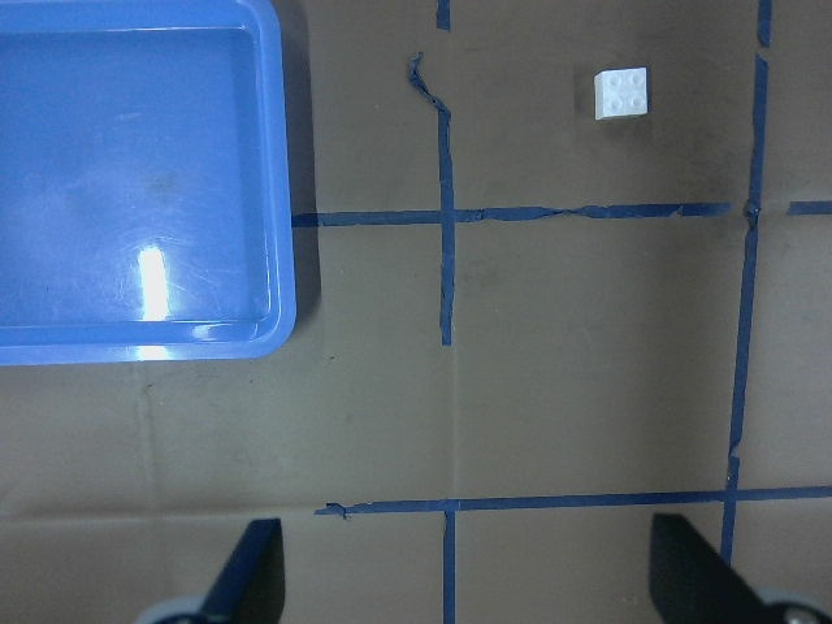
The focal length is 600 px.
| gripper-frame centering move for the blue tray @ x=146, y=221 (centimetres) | 22.2 left; 9.9 up |
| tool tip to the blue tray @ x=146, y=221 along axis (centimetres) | 31.2 |
